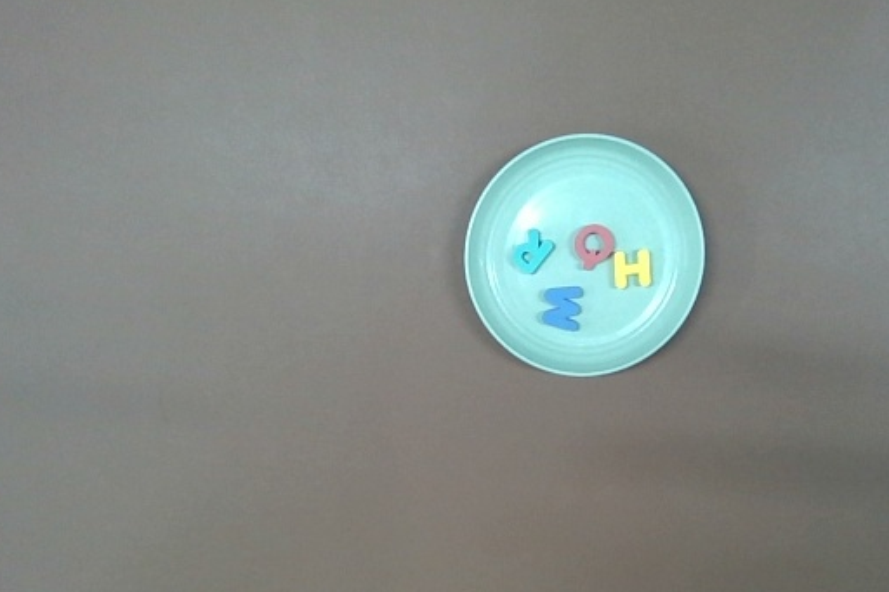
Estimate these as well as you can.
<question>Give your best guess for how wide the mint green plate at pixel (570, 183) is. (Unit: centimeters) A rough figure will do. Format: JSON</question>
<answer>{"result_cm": 20}</answer>
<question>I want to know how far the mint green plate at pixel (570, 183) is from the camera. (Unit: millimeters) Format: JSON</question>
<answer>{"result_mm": 567}</answer>
